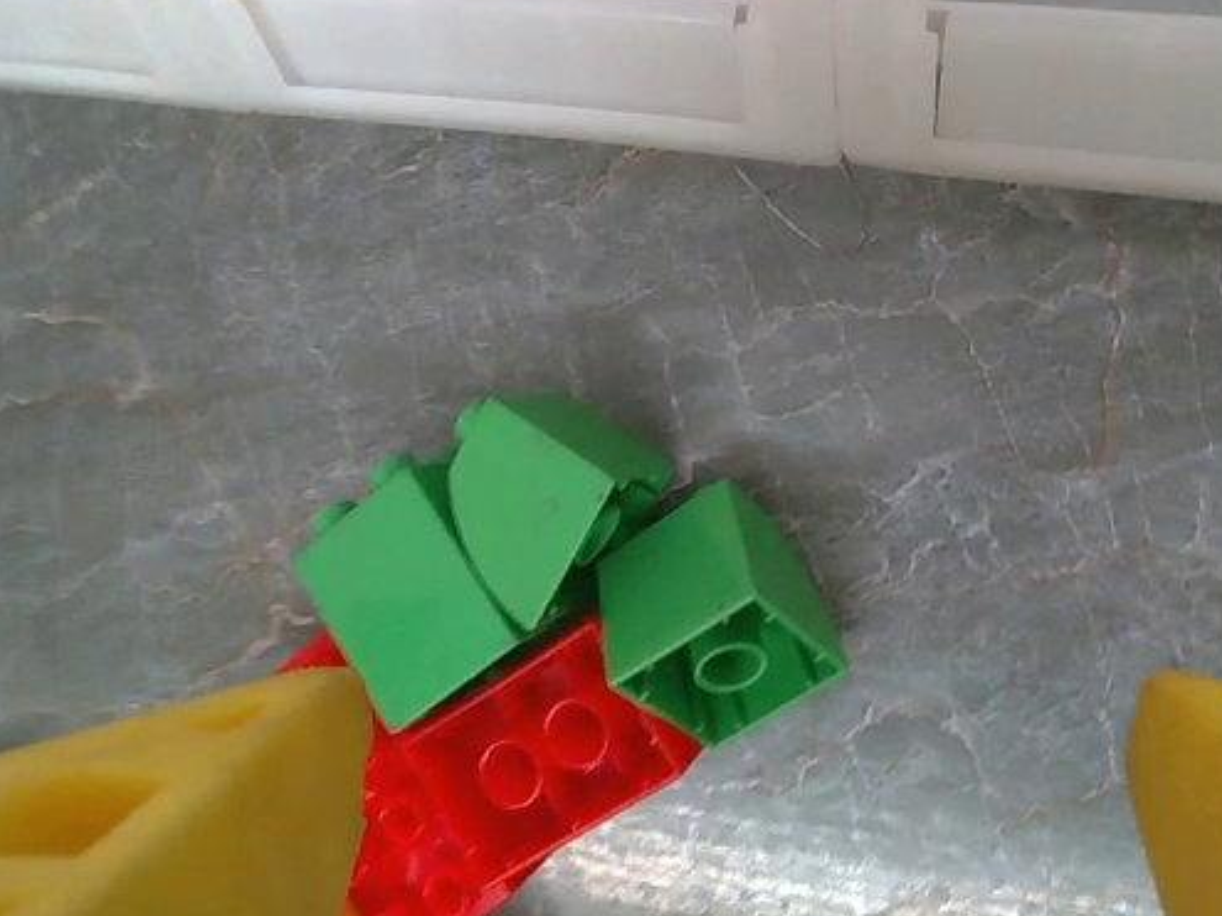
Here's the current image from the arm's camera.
An arm moving in from the image's left side grabs the first object it reaches horizontally. Which is it, the green lego at pixel <722, 635> or the green brick at pixel <408, 611>?
A) the green lego
B) the green brick
-> B
From this camera angle, which side of the green lego at pixel <722, 635> should you search to find the green brick at pixel <408, 611>: left or right?
A) left
B) right
-> A
